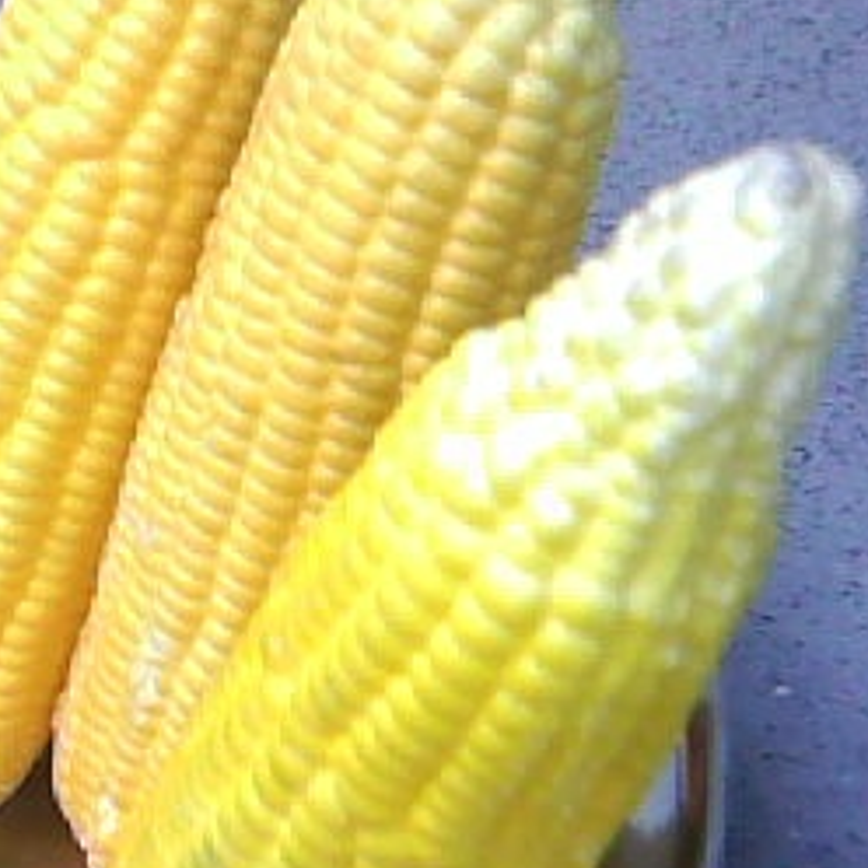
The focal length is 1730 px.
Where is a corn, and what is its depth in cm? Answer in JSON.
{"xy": [474, 659], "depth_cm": 15.8}
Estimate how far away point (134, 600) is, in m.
0.245
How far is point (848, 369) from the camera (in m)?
0.425
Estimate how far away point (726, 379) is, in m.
0.142
